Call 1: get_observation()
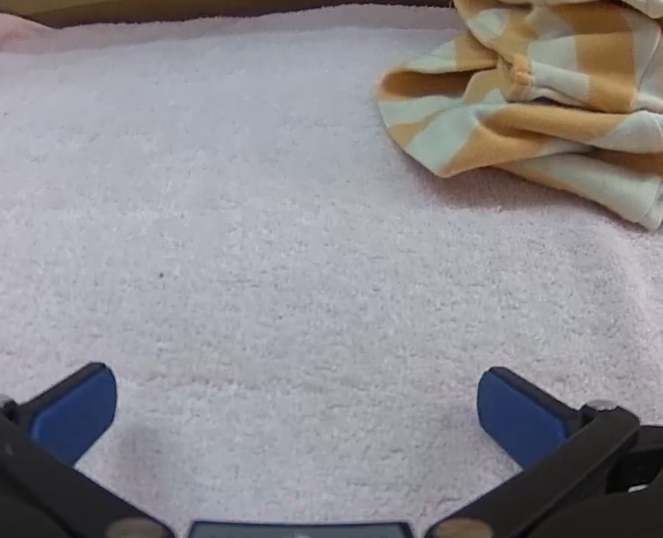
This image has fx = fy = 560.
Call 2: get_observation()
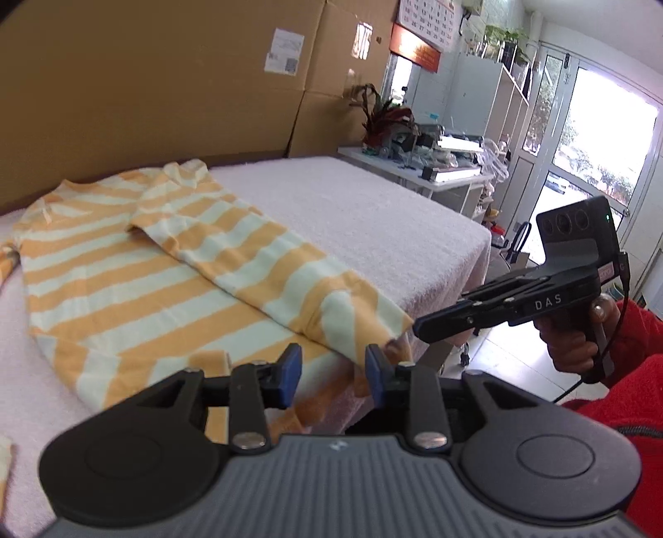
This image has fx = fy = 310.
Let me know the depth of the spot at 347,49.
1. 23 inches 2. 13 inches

1. 23 inches

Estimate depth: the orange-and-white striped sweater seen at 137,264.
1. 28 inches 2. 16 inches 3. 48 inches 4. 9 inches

4. 9 inches

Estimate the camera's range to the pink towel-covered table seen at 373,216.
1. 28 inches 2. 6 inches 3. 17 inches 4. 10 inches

3. 17 inches

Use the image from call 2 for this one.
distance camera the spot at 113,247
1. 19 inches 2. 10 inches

2. 10 inches

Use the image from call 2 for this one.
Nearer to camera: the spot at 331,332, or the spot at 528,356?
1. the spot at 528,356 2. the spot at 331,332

2. the spot at 331,332

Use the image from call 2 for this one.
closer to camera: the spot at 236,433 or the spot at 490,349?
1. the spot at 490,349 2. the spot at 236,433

2. the spot at 236,433

